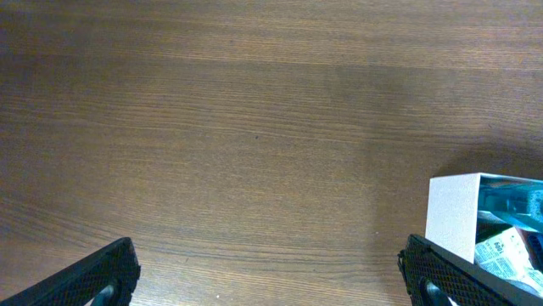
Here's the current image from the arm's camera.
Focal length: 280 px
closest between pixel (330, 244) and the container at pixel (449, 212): The container at pixel (449, 212).
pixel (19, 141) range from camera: 40.6 cm.
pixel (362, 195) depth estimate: 34.4 cm.
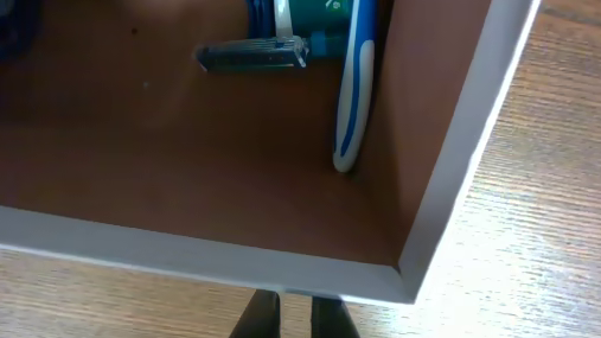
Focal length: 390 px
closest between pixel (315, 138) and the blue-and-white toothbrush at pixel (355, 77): The blue-and-white toothbrush at pixel (355, 77).
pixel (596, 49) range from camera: 15.6 cm.
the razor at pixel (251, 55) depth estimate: 14.0 cm.
